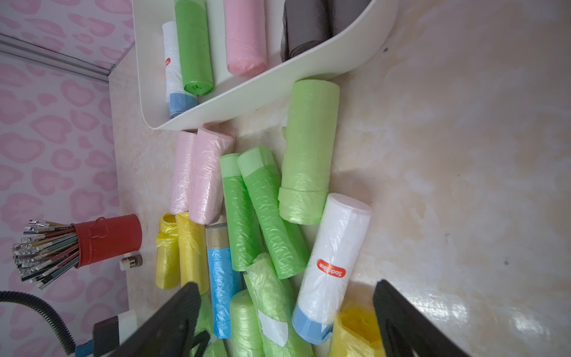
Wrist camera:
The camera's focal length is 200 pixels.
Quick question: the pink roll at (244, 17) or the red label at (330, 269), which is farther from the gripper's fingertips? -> the pink roll
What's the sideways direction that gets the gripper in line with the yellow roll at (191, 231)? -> left
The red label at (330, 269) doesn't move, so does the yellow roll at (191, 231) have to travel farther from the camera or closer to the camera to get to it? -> closer
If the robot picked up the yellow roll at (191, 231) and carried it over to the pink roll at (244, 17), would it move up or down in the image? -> up
